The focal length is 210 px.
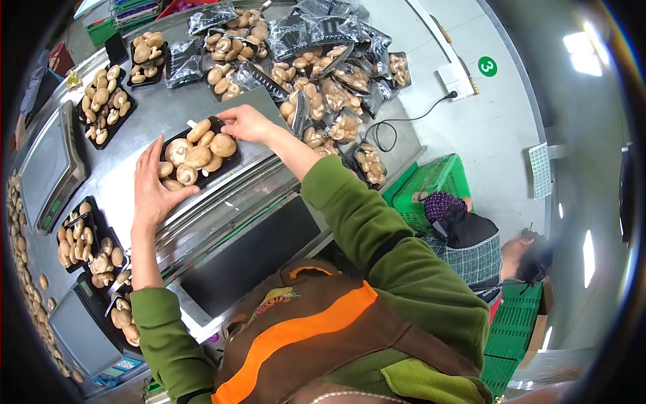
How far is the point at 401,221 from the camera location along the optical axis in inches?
12.34

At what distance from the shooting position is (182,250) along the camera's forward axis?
340 mm

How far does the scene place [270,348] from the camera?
0.528 ft

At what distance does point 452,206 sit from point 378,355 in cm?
60.8

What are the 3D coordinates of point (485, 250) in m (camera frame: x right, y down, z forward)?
(0.486, 0.164, 0.451)

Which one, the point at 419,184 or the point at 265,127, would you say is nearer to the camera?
the point at 265,127

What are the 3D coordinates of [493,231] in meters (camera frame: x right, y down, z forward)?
(0.523, 0.109, 0.460)

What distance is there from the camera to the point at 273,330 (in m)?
0.187

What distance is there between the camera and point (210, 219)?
0.385m

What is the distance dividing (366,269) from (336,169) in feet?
0.548

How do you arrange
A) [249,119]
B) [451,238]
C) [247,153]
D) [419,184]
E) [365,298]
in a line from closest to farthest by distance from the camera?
[365,298], [249,119], [247,153], [451,238], [419,184]

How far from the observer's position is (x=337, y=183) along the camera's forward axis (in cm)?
34.2

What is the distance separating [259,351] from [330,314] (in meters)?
0.089

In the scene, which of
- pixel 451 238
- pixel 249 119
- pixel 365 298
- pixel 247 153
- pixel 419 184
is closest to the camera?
pixel 365 298

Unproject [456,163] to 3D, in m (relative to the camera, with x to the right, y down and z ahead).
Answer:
(0.733, -0.171, 0.934)

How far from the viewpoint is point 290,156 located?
14.49 inches

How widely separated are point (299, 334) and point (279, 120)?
46.3 cm

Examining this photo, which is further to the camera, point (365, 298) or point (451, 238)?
point (451, 238)

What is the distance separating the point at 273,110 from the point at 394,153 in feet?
2.187

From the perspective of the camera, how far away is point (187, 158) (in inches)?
12.34

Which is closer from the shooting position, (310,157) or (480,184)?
(310,157)

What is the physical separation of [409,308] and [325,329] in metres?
0.089

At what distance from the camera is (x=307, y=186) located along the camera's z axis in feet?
1.203
